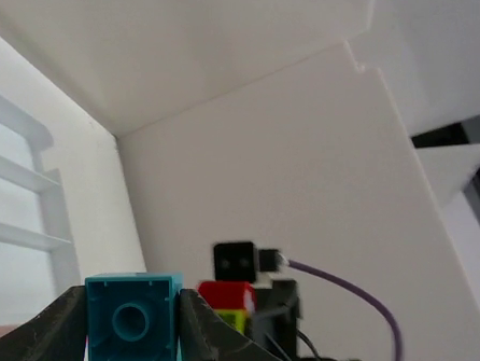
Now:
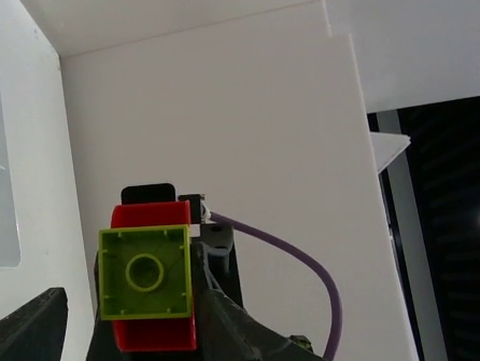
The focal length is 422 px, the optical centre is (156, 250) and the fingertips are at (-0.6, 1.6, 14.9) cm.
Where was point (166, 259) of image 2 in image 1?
[151, 308]
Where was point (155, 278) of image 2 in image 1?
[142, 328]
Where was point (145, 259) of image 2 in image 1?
[131, 308]
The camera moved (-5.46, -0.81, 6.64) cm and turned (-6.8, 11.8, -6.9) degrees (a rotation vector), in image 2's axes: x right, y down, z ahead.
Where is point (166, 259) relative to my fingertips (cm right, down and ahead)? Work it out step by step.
In image 1: (151, 308)
Lens distortion: small
Without the rotation = (151, 308) rotated by (6.8, -11.8, 6.9) degrees = (59, 252)
Shift in x = 59 - 166 = -107 px
Pixels from centre = 59 - 156 = -97 px
Depth = (focal length * move right - pixels from centre * move ahead) / shift = (422 * (-5.46) - (-97) * 6.64) / (-107) = (-2304.12 - (-644.08)) / (-107) = -1660.04 / (-107) = 15.5 cm
Right of the camera = (x - centre x) * depth / focal length = (166 - 156) * 15.5 / 422 = 0.4 cm
Down from the camera = (y - centre y) * depth / focal length = (259 - 250) * 15.5 / 422 = 0.3 cm
From the fingertips = (right, down, depth) - fingertips = (0.4, 0.3, 15.5) - (-0.6, 1.6, 14.9) = (1.0, -1.3, 0.6) cm
Between the fingers? maybe
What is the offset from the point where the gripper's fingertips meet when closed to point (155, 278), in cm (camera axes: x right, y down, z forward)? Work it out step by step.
In image 1: (142, 328)
Lens distortion: small
Without the rotation = (142, 328) rotated by (6.8, -11.8, 6.9) degrees = (48, 271)
Shift in x = 48 - 155 = -107 px
Pixels from centre = 48 - 156 = -108 px
Depth = (focal length * move right - pixels from centre * move ahead) / shift = (422 * (-5.46) - (-108) * 6.64) / (-107) = (-2304.12 - (-717.12)) / (-107) = -1587 / (-107) = 14.8 cm
Right of the camera = (x - centre x) * depth / focal length = (155 - 156) * 14.8 / 422 = 0.0 cm
Down from the camera = (y - centre y) * depth / focal length = (278 - 250) * 14.8 / 422 = 1.0 cm
From the fingertips = (right, down, depth) - fingertips = (0.0, 1.0, 14.8) - (-0.6, 1.6, 14.9) = (0.6, -0.6, -0.1) cm
Between the fingers? yes
